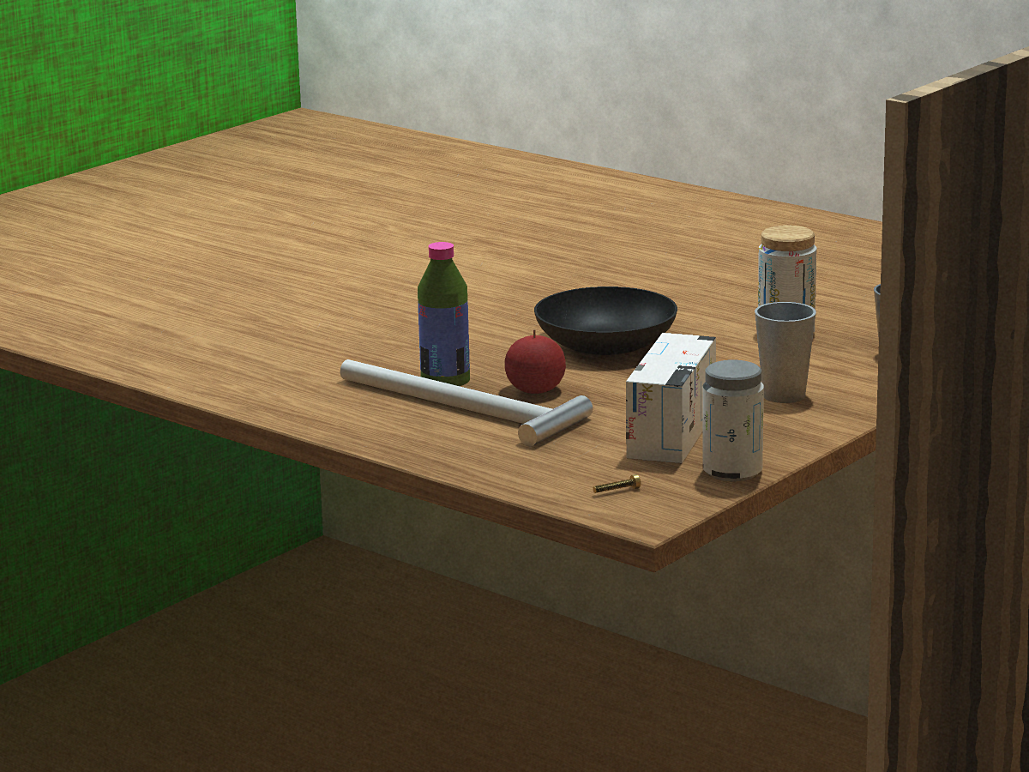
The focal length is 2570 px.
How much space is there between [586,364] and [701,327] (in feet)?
0.66

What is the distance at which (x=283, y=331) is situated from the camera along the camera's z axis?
3.29 m

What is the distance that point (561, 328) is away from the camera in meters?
3.14

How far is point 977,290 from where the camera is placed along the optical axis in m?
2.45

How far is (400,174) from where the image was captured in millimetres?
3982

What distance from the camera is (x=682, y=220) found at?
3.71 metres

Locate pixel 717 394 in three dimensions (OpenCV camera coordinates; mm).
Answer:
(218, 9, 2757)

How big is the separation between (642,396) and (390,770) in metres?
1.20

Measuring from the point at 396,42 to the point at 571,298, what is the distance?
1069 mm

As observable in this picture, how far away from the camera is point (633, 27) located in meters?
3.88

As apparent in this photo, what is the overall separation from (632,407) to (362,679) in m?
1.41

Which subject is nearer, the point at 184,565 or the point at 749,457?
the point at 749,457

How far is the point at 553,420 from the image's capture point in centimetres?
291.5

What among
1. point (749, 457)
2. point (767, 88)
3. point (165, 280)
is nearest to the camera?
point (749, 457)

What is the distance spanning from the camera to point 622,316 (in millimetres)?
3272

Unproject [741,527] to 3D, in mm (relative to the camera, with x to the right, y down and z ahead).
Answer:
(355, 221, 4023)

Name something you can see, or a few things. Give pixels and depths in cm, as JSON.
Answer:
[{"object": "bottle", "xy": [443, 319], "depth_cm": 305.3}, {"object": "hammer", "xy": [475, 401], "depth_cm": 298.8}]
